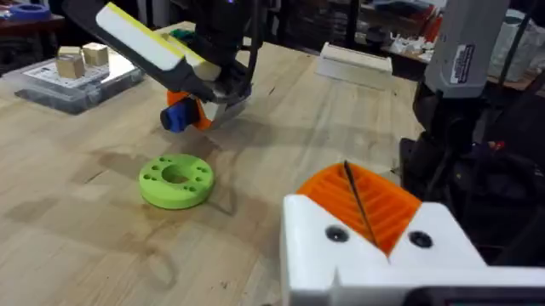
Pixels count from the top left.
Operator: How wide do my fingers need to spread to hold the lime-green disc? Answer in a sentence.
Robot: To fit around the lime-green disc, the fingers should spread 8.7 cm.
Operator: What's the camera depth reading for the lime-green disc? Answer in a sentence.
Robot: By my estimate, the lime-green disc is 41.0 cm from the camera.
